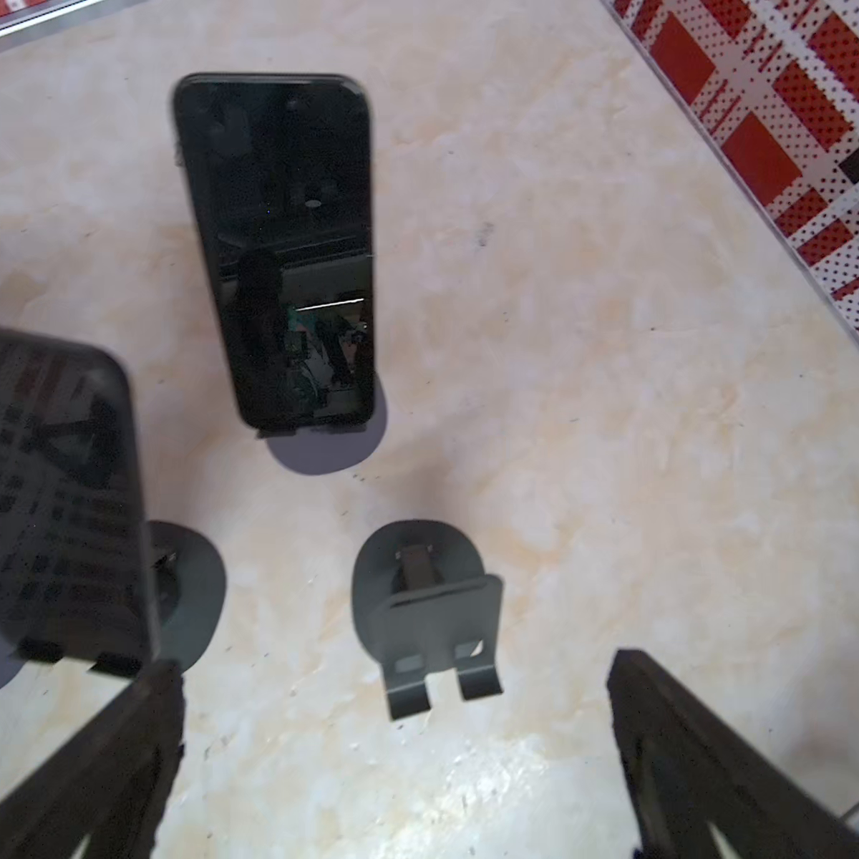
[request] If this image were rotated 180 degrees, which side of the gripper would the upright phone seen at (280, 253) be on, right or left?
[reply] Right.
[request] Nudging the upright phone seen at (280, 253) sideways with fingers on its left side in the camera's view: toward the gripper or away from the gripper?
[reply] Toward the gripper.
